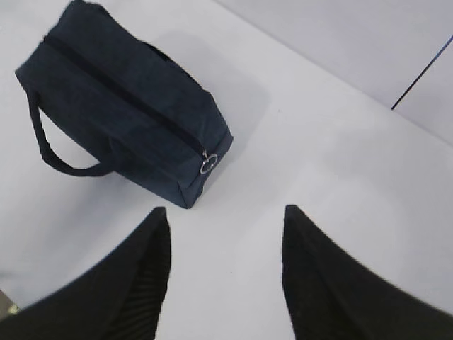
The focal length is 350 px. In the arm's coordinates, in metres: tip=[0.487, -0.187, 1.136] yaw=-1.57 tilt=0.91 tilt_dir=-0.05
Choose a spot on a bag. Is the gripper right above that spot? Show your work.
Bag: at (109, 88)
Where the gripper would land: (199, 310)
Gap right in the image ≈ -0.106 m
Gap up in the image ≈ 0.207 m
Image right, in the arm's axes = (cos(yaw), sin(yaw)) = (cos(-1.57), sin(-1.57)) = (0.001, -1.000)
Image up, in the arm's axes = (-sin(yaw), cos(yaw)) = (1.000, 0.001)
Move = gap right · image right + gap up · image up = -0.106 · (0.001, -1.000) + 0.207 · (1.000, 0.001) = (0.207, 0.106) m
Goal = tip + move = (0.487, -0.187) + (0.207, 0.106) = (0.694, -0.081) m
Distance to move = √(0.207² + 0.106²) = 0.233 m
Lined up (within 0.02 m)? 0.233 ≥ 0.02, so no
